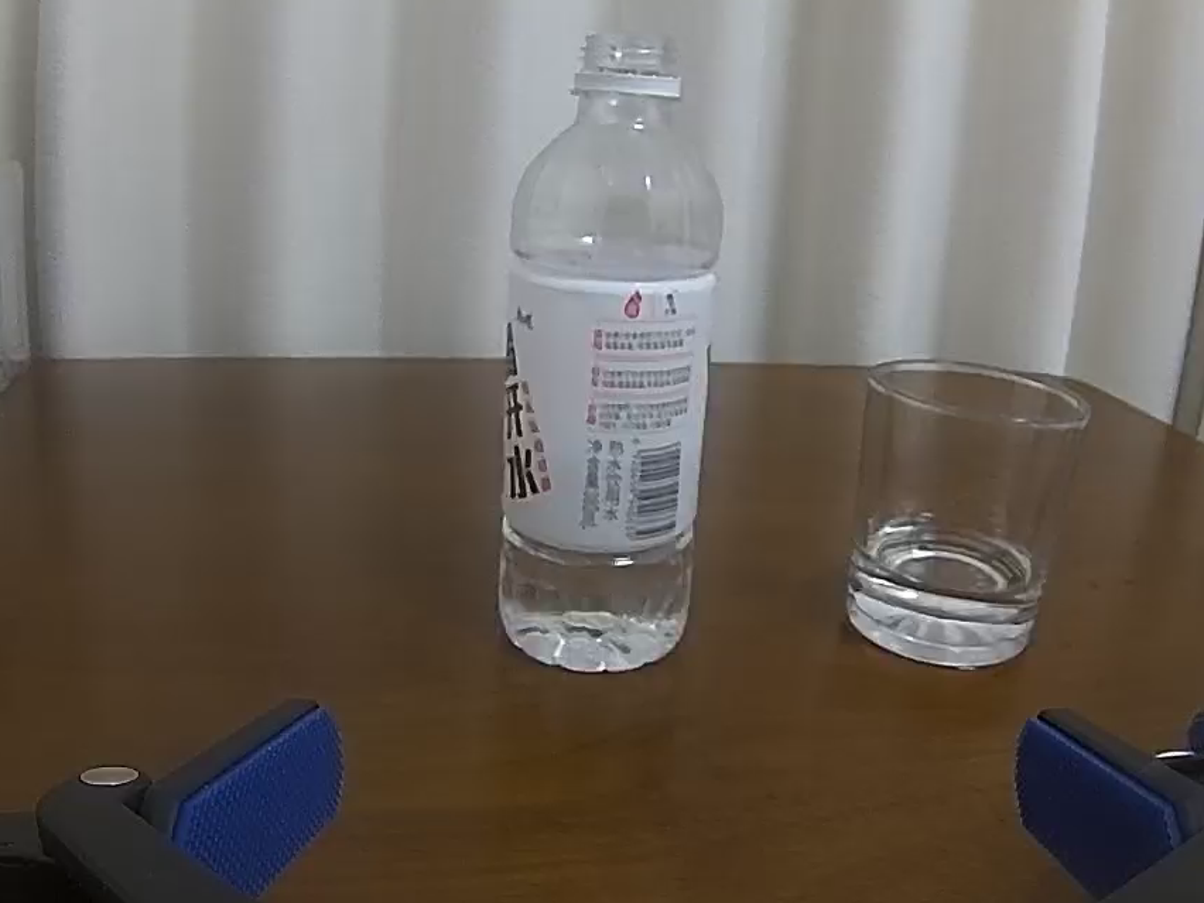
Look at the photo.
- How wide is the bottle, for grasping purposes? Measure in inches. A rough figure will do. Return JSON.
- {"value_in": 2}
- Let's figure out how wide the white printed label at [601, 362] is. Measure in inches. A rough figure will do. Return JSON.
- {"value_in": 2}
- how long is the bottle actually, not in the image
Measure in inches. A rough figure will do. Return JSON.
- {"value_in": 7}
